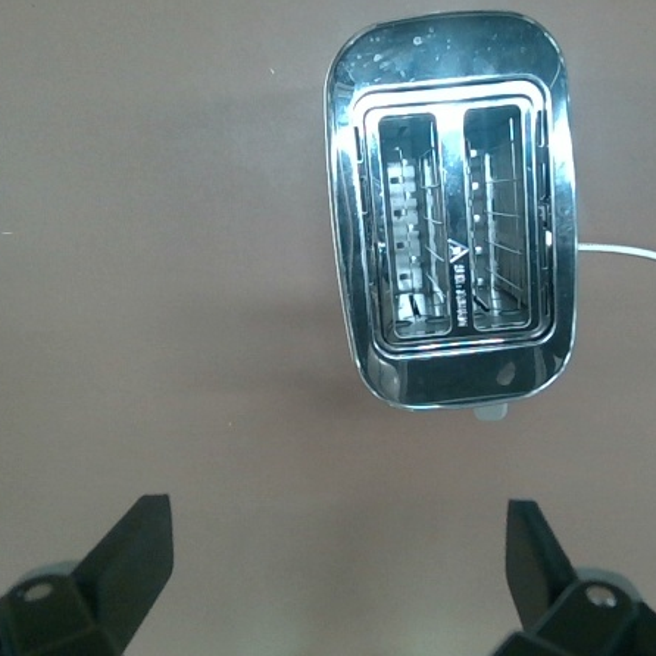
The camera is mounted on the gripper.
Give the lateral move that would center the gripper on the chrome-topped boxy toaster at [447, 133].
1. left 5.3 centimetres 2. right 5.3 centimetres
2
With 10 centimetres more along my pointing direction, would I still be short of the chrome-topped boxy toaster?
1. Yes 2. No
1
